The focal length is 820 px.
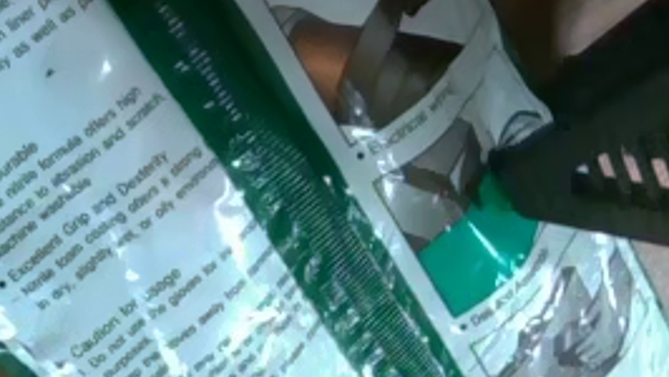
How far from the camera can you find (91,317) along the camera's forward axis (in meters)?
0.14

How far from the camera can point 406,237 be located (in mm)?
177

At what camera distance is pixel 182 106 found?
14.4 centimetres

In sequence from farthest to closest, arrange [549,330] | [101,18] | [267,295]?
[549,330] → [267,295] → [101,18]

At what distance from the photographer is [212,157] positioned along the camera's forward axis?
0.487 feet

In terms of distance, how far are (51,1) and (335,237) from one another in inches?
2.80

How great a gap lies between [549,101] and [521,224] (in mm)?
31

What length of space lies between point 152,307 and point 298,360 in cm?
3.5

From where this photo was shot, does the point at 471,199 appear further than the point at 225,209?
Yes

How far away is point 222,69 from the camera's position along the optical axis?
147 millimetres

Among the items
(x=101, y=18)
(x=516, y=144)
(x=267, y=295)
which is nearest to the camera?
(x=101, y=18)

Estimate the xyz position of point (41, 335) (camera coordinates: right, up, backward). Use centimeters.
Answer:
(-5.3, -2.7, -14.2)

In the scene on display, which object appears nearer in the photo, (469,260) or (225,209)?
(225,209)

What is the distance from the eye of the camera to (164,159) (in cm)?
14.4

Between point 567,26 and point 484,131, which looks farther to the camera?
point 567,26

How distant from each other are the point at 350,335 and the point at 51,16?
0.09 meters

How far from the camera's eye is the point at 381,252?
0.17 m

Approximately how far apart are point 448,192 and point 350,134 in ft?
0.10

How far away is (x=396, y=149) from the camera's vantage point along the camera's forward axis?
17.1 cm

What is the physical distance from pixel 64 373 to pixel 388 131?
0.08 m

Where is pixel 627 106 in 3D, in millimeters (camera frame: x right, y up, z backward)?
(53, 14, -158)

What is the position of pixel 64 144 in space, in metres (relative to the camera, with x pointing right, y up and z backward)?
(-0.046, 0.008, -0.135)

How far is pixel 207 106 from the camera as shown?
0.480 feet
